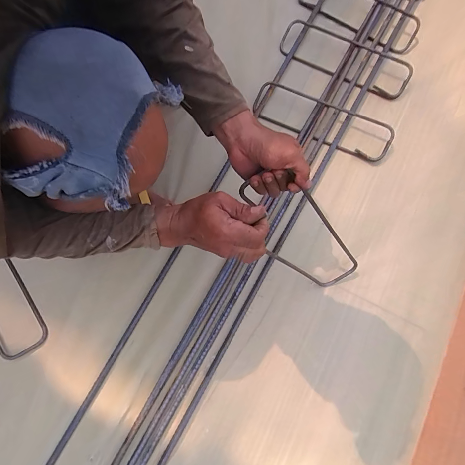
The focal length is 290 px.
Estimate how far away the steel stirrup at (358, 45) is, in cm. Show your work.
Edge pixels: (285, 31), (407, 84)
Actual span ≈ 31.0 cm
Apparent span = sqrt((407 - 285)^2 + (84 - 31)^2) = 133 px
Distance = focal length * actual span / apparent span = 290 * 31.0 / 133 = 67.6 cm
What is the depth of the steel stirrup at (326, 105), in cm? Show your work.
Edge pixels: (257, 94), (390, 147)
Actual span ≈ 31.4 cm
Apparent span = sqrt((390 - 257)^2 + (147 - 94)^2) = 143 px
Distance = focal length * actual span / apparent span = 290 * 31.4 / 143 = 63.7 cm
